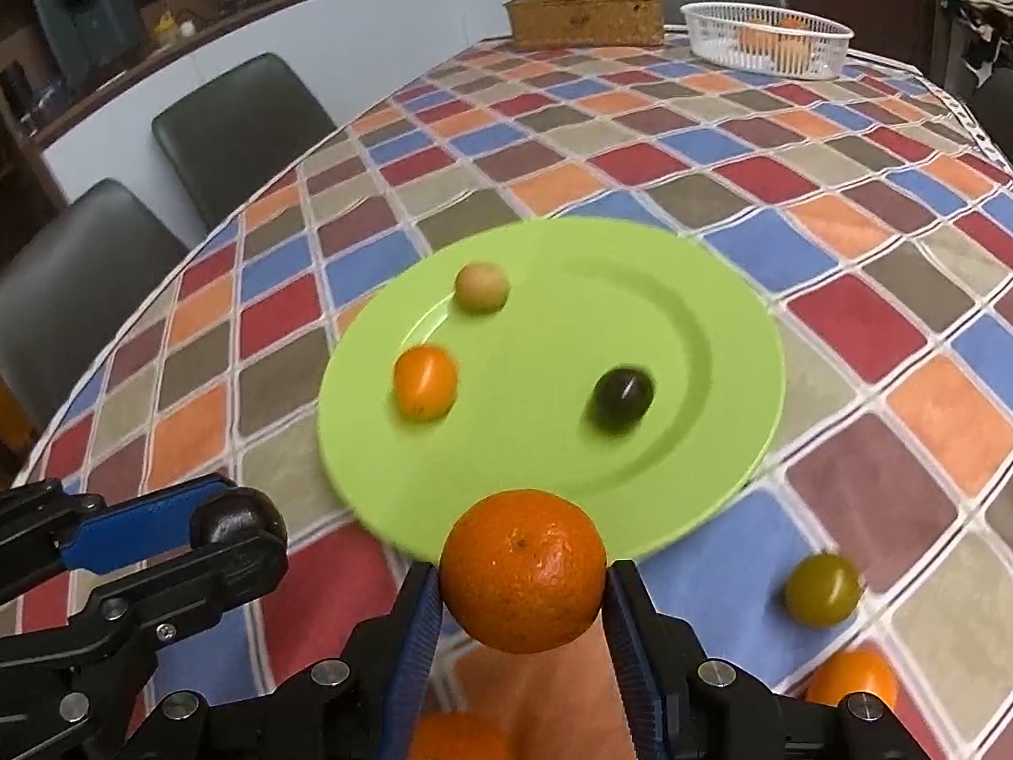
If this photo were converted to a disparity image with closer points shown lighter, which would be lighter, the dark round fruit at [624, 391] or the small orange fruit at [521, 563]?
the small orange fruit

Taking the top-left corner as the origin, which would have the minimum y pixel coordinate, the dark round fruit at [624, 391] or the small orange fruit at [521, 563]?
the dark round fruit

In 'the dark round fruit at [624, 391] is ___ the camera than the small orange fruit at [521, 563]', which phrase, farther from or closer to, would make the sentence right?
farther from

